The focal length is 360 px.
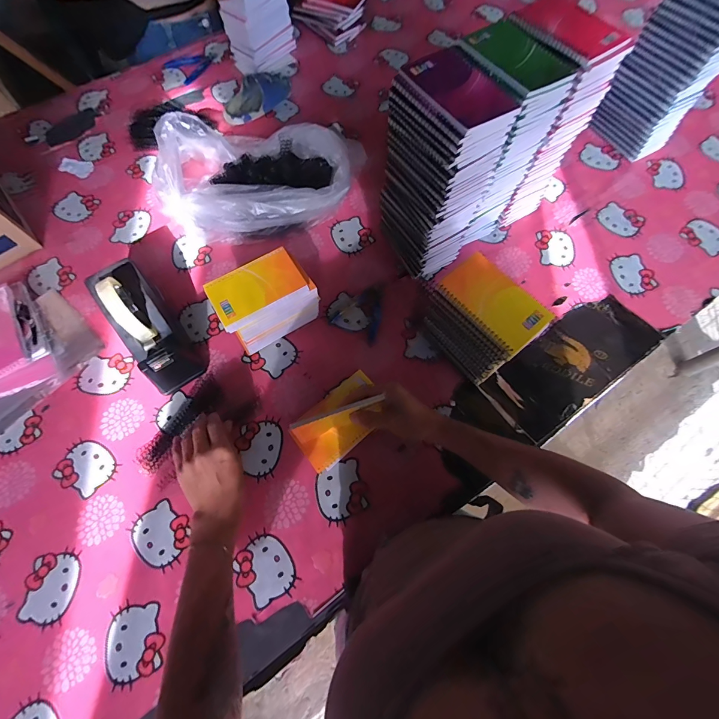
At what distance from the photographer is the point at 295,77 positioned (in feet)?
2.89

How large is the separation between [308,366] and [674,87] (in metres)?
0.83

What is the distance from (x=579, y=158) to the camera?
30.65 inches

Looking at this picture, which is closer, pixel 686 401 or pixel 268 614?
pixel 268 614

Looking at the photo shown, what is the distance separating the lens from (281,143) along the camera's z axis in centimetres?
71.7

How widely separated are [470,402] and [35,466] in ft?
2.22

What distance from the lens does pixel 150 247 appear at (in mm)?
698

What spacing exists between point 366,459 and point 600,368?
41.8cm

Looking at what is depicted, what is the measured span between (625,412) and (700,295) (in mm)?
1066

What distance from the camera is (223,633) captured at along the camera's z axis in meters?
0.37

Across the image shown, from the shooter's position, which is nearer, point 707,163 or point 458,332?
point 458,332

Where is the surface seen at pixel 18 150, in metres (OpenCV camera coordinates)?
(-0.755, -0.462, 0.801)

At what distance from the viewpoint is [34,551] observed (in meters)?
0.50

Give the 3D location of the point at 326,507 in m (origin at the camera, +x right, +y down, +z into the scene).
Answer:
(-0.048, 0.212, 0.521)

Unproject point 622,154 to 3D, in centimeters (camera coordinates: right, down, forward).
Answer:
(56.8, -44.3, 78.2)

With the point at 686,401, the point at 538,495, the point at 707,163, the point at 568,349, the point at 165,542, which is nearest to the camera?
the point at 538,495

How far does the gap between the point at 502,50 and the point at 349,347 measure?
0.44m

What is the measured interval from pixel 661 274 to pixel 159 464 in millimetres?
922

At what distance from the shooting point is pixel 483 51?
44.8 cm

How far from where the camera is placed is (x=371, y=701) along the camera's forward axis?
0.21m

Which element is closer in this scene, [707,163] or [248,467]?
[248,467]

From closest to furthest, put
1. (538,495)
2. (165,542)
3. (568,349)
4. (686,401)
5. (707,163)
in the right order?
(538,495)
(165,542)
(568,349)
(707,163)
(686,401)

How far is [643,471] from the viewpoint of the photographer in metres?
1.46
